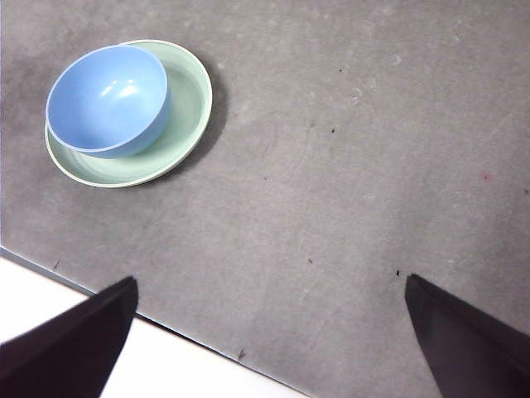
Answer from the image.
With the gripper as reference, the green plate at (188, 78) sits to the left.
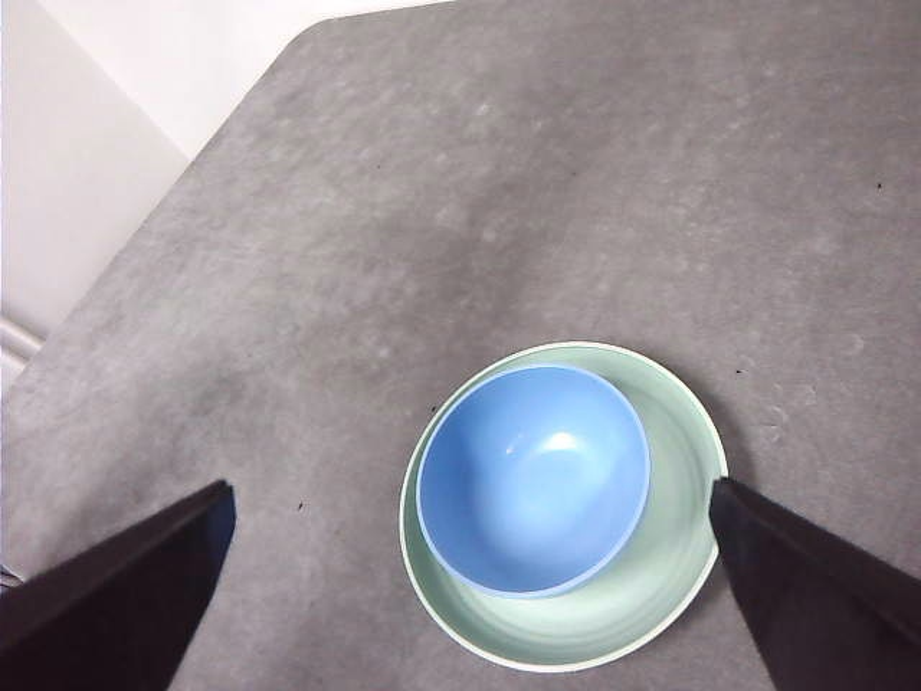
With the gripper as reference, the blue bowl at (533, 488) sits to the right.
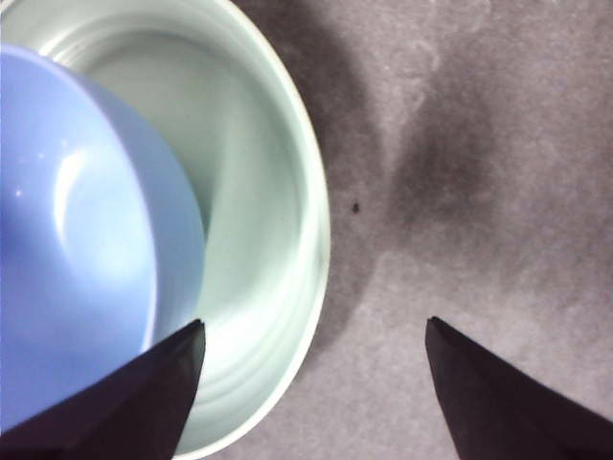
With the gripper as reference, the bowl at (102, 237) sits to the left.
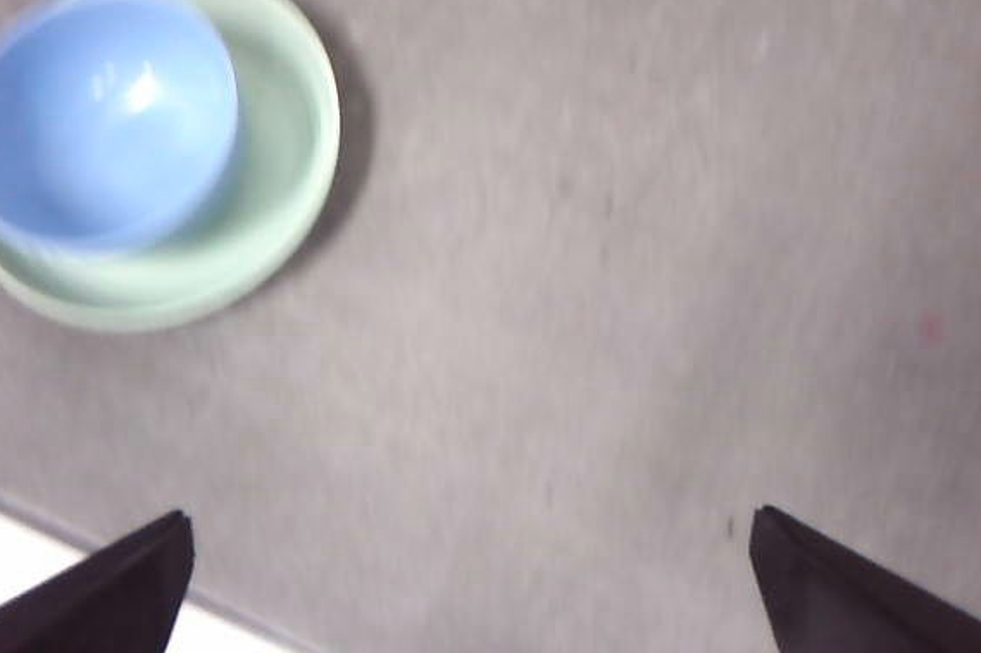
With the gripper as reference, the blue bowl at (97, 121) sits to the left.
